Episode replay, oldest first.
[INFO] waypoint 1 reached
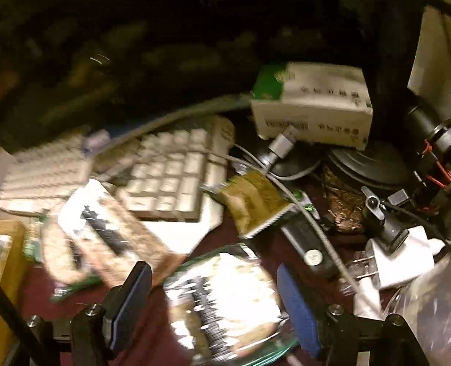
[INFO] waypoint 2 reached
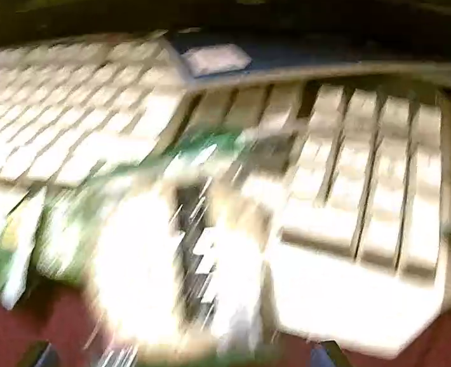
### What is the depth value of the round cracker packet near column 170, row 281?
14.6 cm

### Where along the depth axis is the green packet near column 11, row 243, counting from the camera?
15.7 cm

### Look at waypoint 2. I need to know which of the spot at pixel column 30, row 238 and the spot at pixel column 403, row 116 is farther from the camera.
the spot at pixel column 403, row 116

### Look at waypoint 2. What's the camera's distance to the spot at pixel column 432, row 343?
14.2 cm

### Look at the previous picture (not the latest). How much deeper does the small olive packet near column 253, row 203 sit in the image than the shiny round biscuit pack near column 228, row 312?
4.1 cm

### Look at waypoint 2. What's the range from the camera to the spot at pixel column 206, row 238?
14.8 cm

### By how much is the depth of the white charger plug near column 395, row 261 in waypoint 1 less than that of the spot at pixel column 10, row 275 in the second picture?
3.4 cm

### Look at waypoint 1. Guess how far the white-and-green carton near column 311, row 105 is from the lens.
15.3 cm

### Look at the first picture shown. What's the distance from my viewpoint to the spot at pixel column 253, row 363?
10.2 cm

